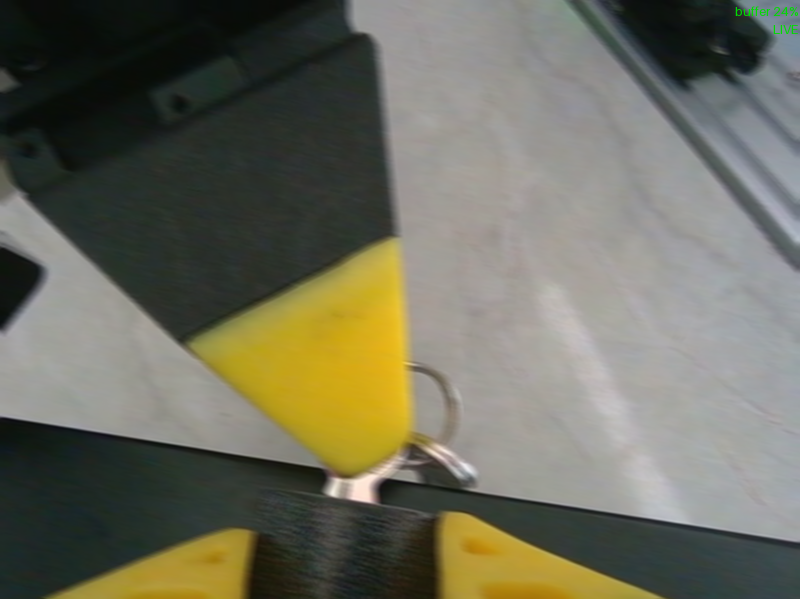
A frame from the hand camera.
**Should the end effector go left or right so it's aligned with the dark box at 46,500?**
left

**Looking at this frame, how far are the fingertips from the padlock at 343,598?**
1.0 cm

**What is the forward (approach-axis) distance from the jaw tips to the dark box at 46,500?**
1.5 cm

